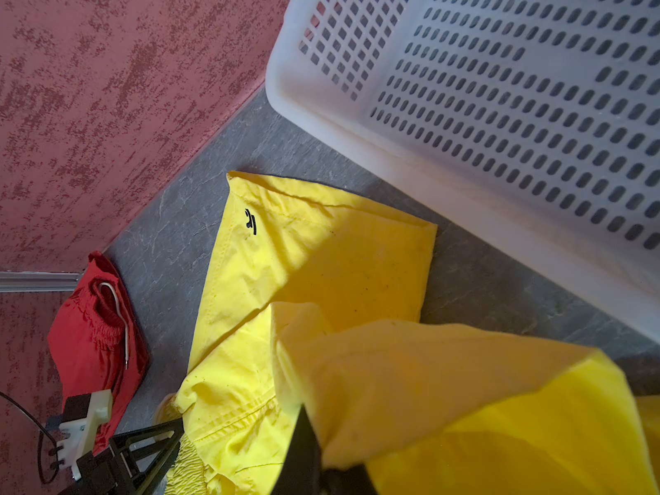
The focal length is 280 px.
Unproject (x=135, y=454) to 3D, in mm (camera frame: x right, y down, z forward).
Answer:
(-243, 241, 341)

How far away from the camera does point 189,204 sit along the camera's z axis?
464 mm

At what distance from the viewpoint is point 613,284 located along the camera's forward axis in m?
0.115

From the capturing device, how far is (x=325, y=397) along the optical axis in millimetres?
84

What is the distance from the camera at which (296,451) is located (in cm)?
6.6

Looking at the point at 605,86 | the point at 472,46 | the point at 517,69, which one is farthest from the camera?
the point at 472,46

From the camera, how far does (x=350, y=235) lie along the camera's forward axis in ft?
0.950

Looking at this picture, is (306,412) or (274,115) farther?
(274,115)

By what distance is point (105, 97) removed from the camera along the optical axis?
1.151 ft

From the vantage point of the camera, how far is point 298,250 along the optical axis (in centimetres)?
32.3

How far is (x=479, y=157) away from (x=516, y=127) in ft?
0.107

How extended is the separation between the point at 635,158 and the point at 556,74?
0.257 feet

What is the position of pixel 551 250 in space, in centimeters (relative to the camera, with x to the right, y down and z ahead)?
(9.6, 0.1, 12.6)

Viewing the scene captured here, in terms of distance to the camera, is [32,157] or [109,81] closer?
[109,81]

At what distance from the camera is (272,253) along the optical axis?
1.114 ft

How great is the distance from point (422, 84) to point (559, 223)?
16.3cm

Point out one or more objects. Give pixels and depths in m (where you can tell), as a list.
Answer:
- white perforated basket (313, 107)
- red shorts (95, 334): 0.518 m

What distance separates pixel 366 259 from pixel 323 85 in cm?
16.0
